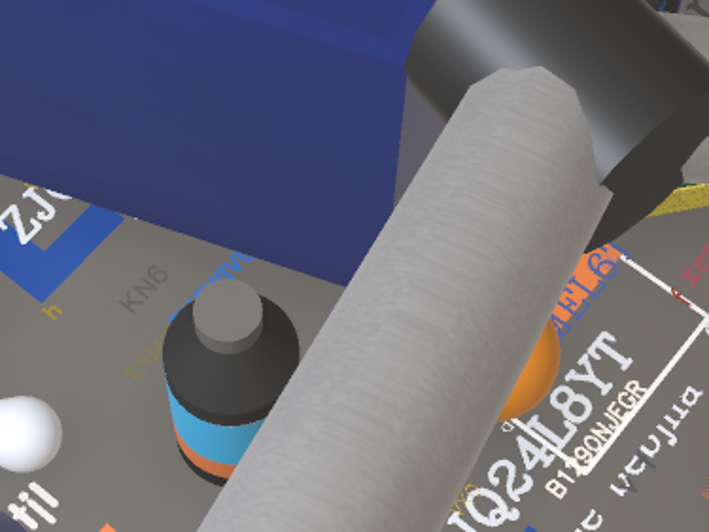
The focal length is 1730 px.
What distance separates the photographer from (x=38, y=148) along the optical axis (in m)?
0.89

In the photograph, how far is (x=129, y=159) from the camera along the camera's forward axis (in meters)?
0.87

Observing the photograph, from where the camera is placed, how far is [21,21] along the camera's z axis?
786mm

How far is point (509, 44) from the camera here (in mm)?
417

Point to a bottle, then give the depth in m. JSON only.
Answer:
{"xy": [225, 373], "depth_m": 0.759}
